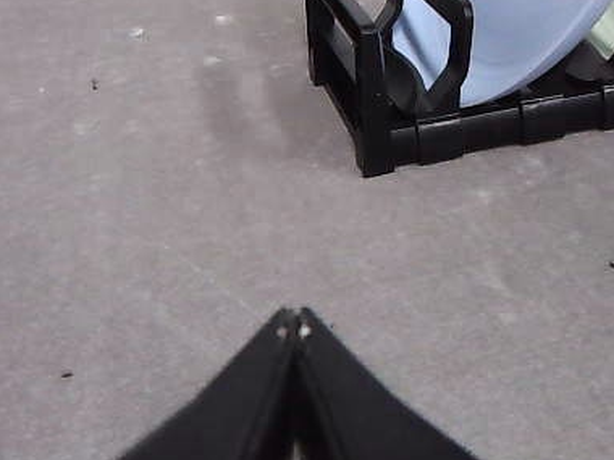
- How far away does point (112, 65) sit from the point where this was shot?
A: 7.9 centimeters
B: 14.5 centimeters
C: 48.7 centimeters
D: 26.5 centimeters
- C
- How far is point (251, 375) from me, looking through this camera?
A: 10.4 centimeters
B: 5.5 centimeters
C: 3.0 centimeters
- A
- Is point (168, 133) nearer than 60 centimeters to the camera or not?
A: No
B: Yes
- B
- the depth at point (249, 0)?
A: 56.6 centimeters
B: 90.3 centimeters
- A
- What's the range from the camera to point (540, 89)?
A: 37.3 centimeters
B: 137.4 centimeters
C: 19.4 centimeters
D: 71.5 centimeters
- A
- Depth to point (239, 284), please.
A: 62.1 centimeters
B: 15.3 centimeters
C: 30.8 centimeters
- C
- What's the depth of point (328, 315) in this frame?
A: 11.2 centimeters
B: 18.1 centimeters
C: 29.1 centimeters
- C
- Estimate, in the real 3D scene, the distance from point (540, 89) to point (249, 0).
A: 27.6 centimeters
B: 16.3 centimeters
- A
